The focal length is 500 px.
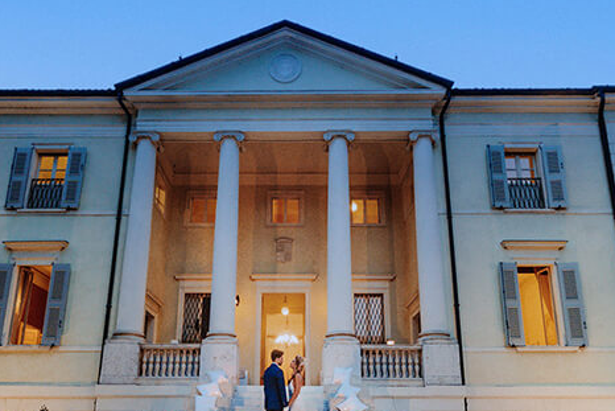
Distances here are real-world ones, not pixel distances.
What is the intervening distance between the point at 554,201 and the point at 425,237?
3769 mm

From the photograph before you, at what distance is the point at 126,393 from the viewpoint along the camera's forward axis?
436 inches

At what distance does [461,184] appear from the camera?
44.9 ft

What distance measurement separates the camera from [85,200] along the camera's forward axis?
13.5 metres

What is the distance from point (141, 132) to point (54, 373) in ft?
21.5

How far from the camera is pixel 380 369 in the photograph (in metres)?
11.4

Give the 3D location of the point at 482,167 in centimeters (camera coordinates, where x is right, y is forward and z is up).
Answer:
(475, 1392, 96)

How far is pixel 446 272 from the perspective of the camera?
12.7m

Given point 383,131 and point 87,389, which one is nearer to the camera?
point 87,389

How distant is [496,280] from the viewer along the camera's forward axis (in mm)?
12567

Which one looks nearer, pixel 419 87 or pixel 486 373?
pixel 486 373

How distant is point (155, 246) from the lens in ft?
47.2

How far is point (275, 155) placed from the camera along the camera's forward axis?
1535cm

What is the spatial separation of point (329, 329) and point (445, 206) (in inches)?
182

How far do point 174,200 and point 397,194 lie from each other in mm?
7154

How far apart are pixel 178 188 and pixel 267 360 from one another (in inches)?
242

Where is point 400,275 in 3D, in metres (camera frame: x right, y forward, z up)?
(2.86, 15.23, -2.22)

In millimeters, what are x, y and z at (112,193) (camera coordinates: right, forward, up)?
(-5307, 13594, 257)

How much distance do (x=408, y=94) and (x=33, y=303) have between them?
47.6 ft

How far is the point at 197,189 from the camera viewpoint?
1614 centimetres

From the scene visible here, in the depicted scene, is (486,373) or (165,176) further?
(165,176)
